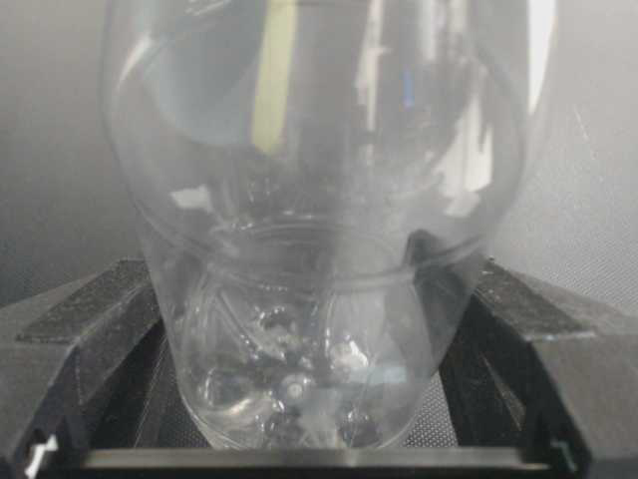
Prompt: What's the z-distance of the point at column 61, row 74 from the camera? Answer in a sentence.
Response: It's 6.7 inches away.

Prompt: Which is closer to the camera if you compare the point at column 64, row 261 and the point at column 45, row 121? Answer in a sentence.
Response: Pretty sure it's the point at column 64, row 261.

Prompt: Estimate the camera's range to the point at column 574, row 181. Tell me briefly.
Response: Approximately 6.3 inches.

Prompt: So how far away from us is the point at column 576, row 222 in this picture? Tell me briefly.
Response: Depth: 6.1 inches.

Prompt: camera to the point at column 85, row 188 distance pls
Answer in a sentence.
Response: The camera is 5.9 inches from the point at column 85, row 188.

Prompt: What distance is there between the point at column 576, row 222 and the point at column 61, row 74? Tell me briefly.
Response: Just about 5.5 inches.

